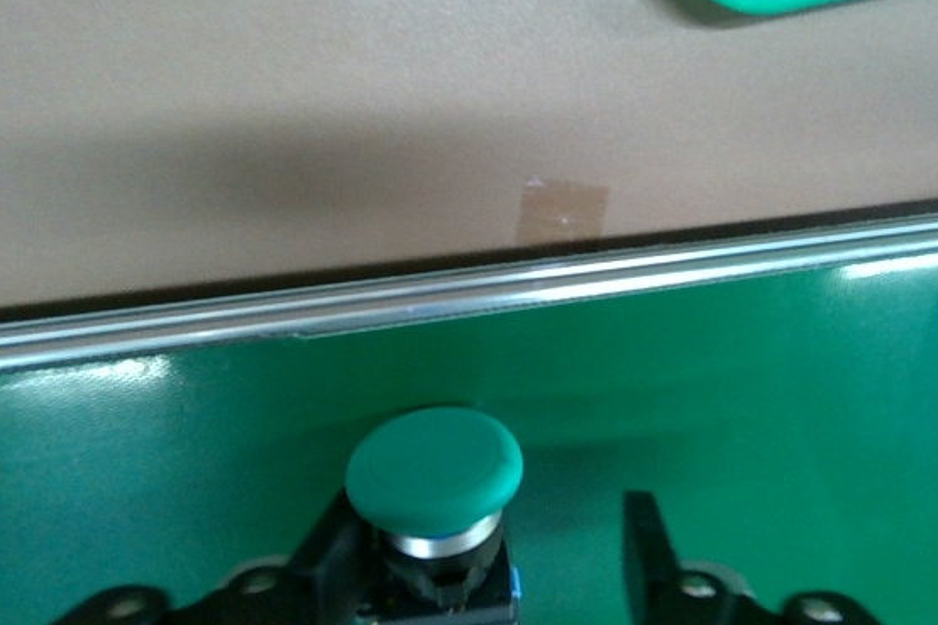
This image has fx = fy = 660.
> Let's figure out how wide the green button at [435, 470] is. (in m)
0.037 m.
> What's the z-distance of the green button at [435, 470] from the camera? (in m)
0.145 m.
